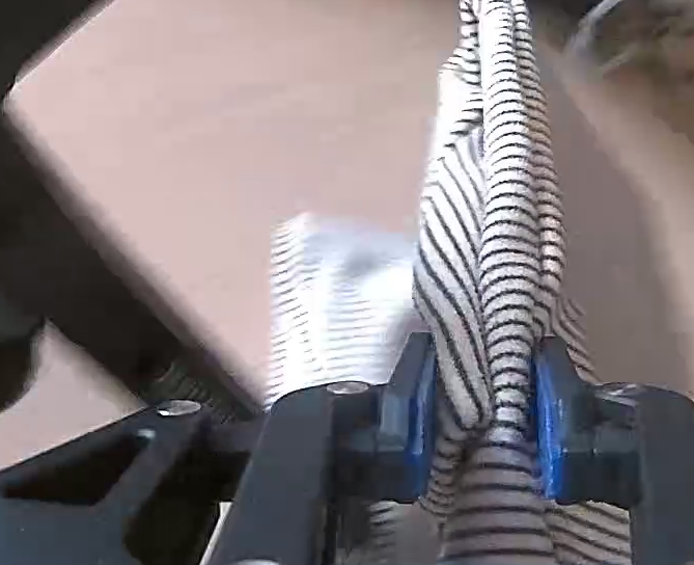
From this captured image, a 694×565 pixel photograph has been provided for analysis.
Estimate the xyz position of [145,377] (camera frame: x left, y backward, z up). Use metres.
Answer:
(0.040, -0.151, -0.019)

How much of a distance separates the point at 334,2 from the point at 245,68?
9.3 cm

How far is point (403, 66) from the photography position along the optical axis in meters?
0.431

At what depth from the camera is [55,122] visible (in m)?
0.331

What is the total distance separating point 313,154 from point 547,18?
0.250 meters

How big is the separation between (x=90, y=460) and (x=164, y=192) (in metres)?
0.255

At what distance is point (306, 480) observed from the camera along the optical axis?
78 mm

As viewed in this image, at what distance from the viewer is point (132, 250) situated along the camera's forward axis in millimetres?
306

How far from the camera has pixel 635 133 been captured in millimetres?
472

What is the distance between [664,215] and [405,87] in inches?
6.79

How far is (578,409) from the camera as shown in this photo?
9.9 centimetres

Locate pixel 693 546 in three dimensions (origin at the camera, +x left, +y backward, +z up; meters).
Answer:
(-0.029, -0.059, -0.024)

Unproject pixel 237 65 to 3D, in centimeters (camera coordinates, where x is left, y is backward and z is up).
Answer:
(5.9, -38.7, 11.0)

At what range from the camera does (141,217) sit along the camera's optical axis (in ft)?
1.040

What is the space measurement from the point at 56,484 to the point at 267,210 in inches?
10.38

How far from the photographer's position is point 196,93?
367mm

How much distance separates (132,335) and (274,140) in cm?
23.3

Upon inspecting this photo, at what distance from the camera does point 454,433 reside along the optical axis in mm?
123
